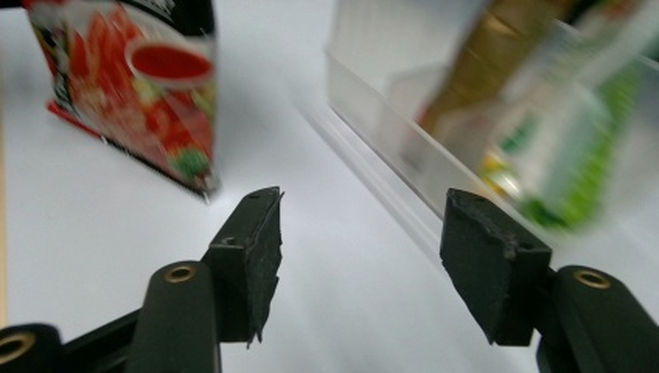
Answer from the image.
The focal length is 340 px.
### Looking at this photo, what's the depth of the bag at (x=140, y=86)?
~192 mm

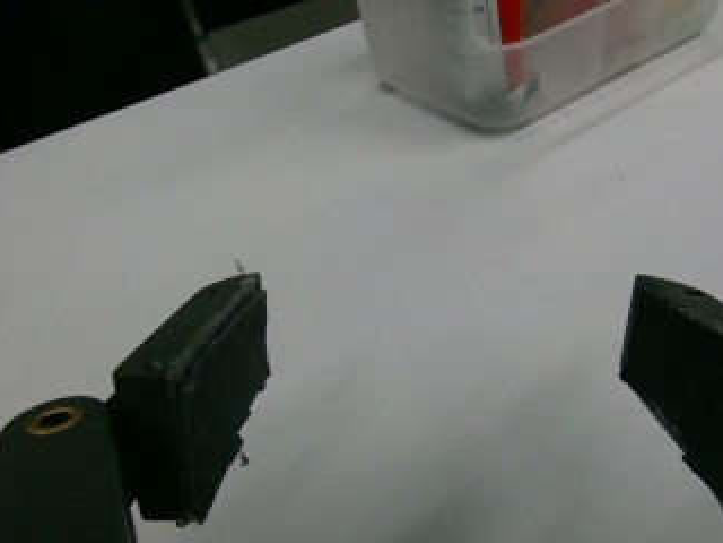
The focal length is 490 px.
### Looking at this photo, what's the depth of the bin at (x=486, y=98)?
~255 mm

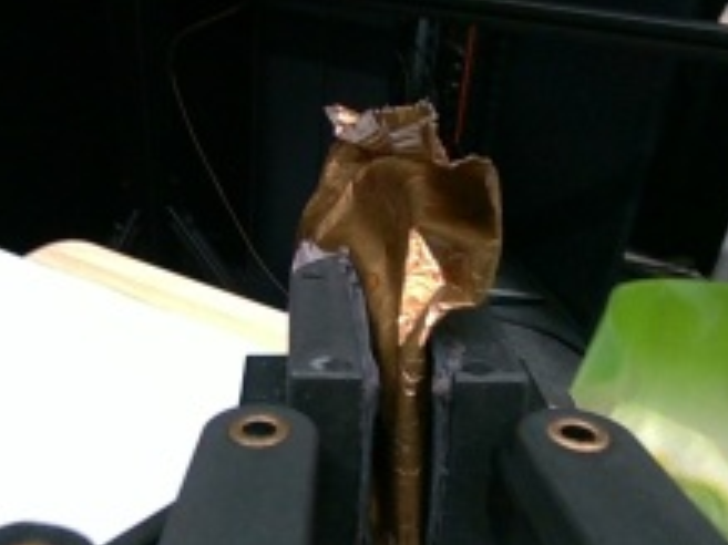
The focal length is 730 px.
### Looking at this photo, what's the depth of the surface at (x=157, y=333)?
~406 mm

